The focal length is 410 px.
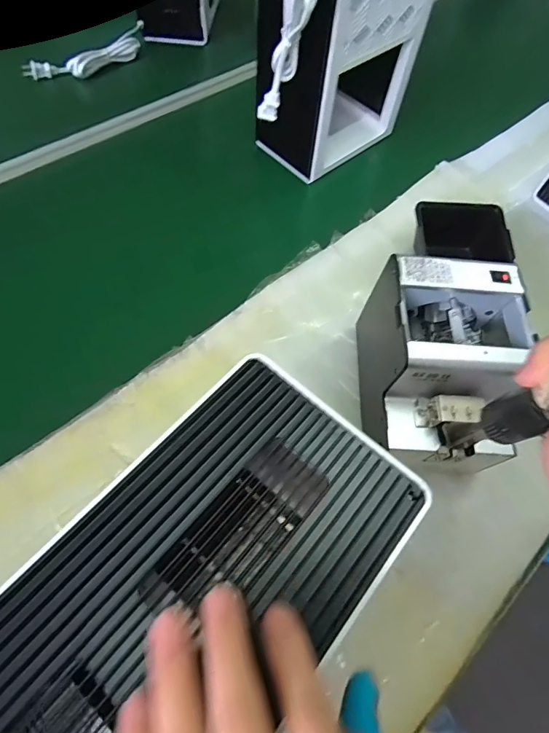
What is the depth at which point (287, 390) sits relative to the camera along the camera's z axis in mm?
259

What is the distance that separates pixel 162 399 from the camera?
0.449 metres

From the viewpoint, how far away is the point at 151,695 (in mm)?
158

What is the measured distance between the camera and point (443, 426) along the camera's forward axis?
0.377 meters

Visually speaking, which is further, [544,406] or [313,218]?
[313,218]

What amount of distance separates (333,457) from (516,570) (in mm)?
307

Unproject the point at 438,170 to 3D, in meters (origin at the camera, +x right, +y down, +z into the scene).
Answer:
(0.266, -0.318, 0.664)

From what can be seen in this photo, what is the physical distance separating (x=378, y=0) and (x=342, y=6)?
0.232 feet

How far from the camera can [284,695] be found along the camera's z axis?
0.525 feet

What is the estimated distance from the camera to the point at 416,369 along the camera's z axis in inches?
13.99

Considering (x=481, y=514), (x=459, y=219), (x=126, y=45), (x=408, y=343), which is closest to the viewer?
(x=408, y=343)

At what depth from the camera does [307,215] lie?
2.651 feet

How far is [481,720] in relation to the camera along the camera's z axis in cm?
56.9

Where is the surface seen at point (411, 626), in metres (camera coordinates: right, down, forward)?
(0.127, 0.241, 0.379)

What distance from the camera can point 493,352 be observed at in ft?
1.159

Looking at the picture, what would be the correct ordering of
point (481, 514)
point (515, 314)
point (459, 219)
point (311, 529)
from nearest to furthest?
point (311, 529) → point (515, 314) → point (481, 514) → point (459, 219)

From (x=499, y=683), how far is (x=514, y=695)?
0.021m

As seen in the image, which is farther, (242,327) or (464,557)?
(242,327)

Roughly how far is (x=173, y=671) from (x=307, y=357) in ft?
1.197

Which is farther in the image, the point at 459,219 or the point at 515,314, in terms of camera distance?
the point at 459,219

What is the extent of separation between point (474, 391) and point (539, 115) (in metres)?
0.671

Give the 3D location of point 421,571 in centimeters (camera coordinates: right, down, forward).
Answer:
(14.5, 20.3, 40.6)

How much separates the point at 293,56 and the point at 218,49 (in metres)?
0.514
